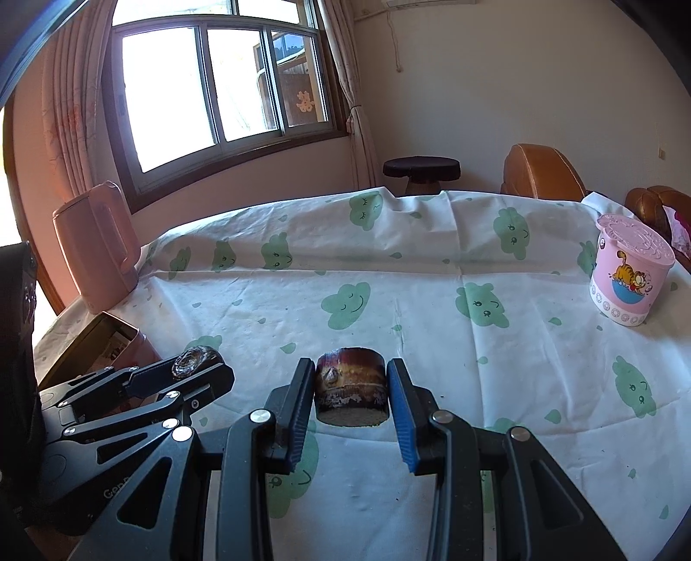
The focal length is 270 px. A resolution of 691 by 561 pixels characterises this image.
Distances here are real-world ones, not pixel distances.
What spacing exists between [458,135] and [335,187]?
116.7cm

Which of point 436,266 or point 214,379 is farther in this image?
point 436,266

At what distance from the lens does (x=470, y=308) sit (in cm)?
21.6

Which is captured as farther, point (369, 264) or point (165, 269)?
point (165, 269)

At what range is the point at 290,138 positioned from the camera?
5.094 ft

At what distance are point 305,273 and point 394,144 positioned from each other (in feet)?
7.590

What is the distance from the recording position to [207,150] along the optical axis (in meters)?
1.110

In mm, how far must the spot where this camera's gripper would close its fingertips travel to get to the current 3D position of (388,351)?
71

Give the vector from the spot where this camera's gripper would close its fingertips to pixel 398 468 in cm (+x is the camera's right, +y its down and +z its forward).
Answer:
(2.7, 5.8, -0.7)

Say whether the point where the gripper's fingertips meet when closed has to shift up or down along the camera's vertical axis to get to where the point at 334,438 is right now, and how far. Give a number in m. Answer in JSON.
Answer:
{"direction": "down", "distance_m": 0.049}

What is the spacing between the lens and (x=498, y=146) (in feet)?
5.554

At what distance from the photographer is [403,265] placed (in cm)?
28.1

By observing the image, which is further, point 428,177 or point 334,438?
point 428,177

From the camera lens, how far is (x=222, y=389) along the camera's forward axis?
140 millimetres

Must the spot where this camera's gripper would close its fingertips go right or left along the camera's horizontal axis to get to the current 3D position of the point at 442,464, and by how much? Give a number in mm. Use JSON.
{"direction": "right", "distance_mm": 25}

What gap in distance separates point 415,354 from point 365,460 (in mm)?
85

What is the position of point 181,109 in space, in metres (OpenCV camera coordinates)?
(-0.880, -0.988, 0.920)

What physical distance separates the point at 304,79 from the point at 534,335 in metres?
2.314

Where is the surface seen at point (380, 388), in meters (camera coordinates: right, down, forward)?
(0.013, 0.038, 0.105)

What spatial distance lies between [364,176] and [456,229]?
211.0 cm

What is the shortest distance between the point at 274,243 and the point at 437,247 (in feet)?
0.653

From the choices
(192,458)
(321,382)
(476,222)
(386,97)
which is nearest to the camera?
(192,458)

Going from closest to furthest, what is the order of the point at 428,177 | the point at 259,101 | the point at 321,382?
the point at 321,382 < the point at 259,101 < the point at 428,177

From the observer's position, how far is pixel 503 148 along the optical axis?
1677 millimetres

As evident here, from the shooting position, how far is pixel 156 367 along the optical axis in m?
0.137

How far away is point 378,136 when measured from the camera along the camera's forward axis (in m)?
2.118

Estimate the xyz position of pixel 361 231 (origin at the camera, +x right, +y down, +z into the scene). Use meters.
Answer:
(0.015, -0.076, 0.302)
